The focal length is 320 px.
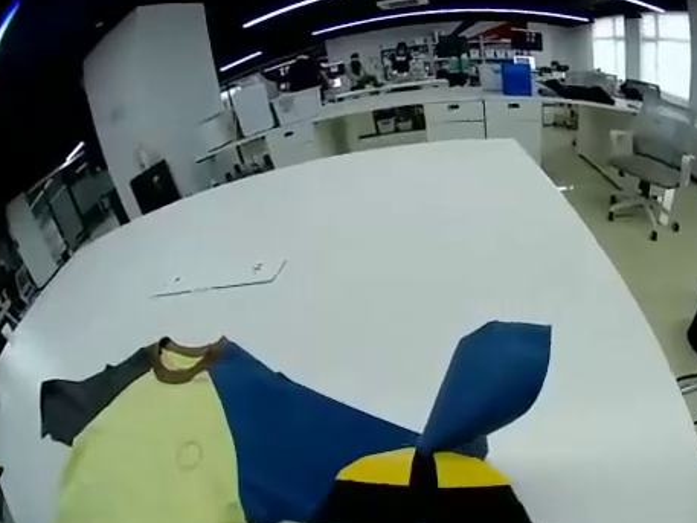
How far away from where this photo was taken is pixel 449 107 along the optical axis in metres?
1.868

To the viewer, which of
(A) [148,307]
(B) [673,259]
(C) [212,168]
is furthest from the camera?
(C) [212,168]

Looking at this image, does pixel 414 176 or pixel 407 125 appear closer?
pixel 414 176

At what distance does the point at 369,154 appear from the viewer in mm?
828

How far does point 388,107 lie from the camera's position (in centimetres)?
202.7

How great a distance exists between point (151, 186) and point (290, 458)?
282.5 cm

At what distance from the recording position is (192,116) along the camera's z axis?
2655 millimetres

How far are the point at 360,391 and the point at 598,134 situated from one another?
3.176 metres

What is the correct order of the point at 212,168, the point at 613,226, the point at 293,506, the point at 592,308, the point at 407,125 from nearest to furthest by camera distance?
the point at 293,506 < the point at 592,308 < the point at 613,226 < the point at 212,168 < the point at 407,125

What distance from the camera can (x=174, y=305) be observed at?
18.70 inches

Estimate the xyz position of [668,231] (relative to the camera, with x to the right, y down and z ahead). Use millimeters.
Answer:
(2082, -299, 1345)

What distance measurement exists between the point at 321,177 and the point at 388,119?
400.9 centimetres

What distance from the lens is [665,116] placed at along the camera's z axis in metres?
1.239

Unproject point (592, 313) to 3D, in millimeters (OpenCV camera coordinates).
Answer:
(237, 46, 247)

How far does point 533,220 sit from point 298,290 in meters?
0.339

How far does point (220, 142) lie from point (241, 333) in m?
2.465

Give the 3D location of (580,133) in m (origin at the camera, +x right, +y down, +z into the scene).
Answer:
(2.242, -1.416, 2.473)

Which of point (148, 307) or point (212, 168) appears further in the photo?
point (212, 168)

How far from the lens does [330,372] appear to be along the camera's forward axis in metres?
0.288

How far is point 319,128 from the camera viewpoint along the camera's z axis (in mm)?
2228

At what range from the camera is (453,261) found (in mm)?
372

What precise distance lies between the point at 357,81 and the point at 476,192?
512.1 cm

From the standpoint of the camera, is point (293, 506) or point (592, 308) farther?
point (592, 308)
